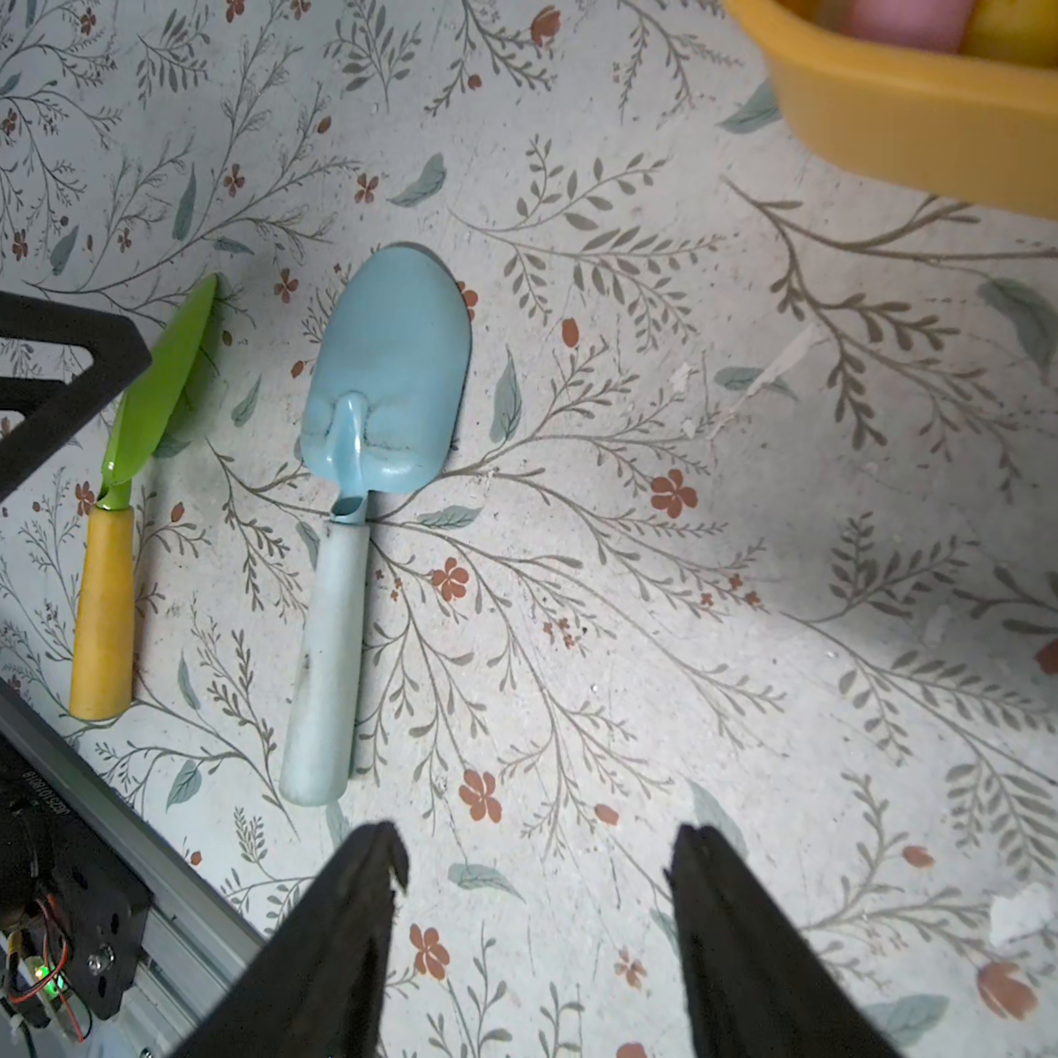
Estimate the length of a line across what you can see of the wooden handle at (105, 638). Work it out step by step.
True span ≈ 9.9 cm
Endpoints: (98, 720), (117, 512)
Span in pixels = √((117 - 98)² + (720 - 512)²) = 209 px
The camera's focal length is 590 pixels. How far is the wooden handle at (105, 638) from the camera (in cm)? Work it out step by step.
Distance = focal length · true span / span in pixels = 590 · 9.9 / 209 = 27.9 cm
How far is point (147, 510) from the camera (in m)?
0.311
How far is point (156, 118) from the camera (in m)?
0.311
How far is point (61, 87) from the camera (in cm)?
35.1
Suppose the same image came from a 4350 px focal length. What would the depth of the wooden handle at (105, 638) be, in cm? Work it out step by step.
Distance = focal length · true span / span in pixels = 4350 · 9.9 / 209 = 206.1 cm
